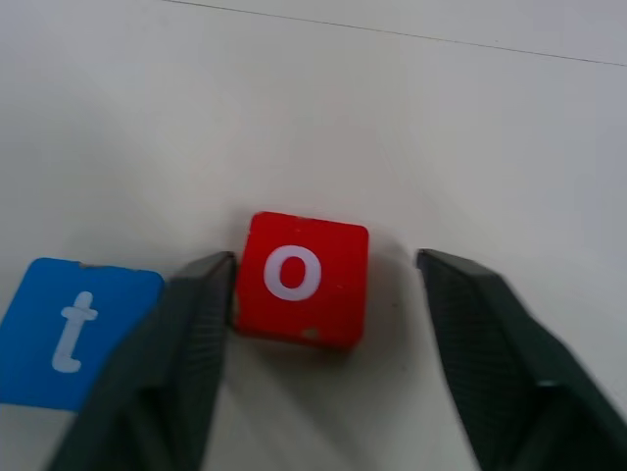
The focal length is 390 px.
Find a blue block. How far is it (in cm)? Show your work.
Location: (69, 332)
Endpoints: (68, 409), (86, 266)
Size in pixels = sqrt((86 - 68)^2 + (409 - 266)^2) = 144 px
True size ≈ 3.1 cm
Depth = focal length * true size / size in pixels = 390 * 3.1 / 144 = 8.4 cm
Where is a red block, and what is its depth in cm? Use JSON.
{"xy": [301, 277], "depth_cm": 9.3}
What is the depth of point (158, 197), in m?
0.108
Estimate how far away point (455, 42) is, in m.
0.149
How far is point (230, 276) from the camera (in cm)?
9.5
